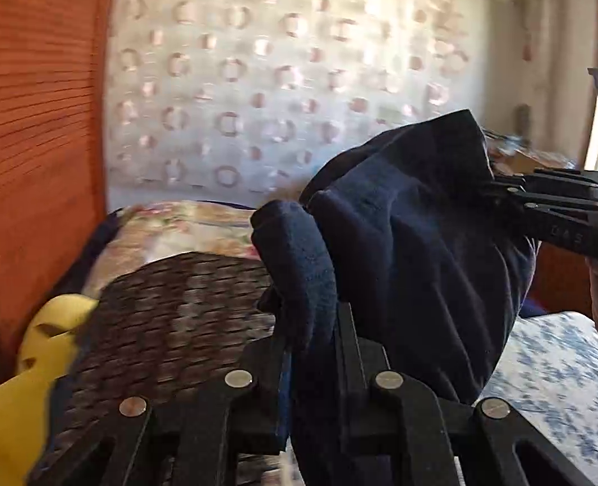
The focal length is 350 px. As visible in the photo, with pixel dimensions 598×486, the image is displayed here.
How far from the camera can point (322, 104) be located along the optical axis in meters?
1.87

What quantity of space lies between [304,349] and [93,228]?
114.7 centimetres

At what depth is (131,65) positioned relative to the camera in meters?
1.61

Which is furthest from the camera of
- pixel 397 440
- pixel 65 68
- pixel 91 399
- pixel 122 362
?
pixel 65 68

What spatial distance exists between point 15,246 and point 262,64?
1577 mm

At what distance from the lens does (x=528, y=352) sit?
0.39 meters

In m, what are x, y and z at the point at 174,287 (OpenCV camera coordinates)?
(-0.124, 0.044, 0.331)

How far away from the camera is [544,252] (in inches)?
55.80

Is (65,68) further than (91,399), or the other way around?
(65,68)

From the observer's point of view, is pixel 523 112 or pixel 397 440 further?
pixel 523 112

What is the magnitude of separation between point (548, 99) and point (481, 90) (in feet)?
1.55

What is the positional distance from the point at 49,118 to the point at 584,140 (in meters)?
2.43

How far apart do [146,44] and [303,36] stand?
35.00 inches

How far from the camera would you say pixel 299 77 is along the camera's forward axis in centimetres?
178.6

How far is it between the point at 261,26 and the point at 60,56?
129.5 cm

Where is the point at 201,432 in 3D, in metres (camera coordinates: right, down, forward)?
(-0.020, 0.039, 0.062)

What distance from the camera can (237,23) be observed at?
1.60 meters

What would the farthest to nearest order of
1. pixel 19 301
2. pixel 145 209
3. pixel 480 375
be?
pixel 145 209, pixel 19 301, pixel 480 375

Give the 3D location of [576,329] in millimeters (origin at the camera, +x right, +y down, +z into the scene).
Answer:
(464, 152, 433)

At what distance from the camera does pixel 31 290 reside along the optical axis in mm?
624

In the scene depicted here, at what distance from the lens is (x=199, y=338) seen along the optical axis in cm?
27.5

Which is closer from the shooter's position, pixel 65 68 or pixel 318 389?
pixel 318 389

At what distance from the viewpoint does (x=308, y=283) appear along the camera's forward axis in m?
0.11
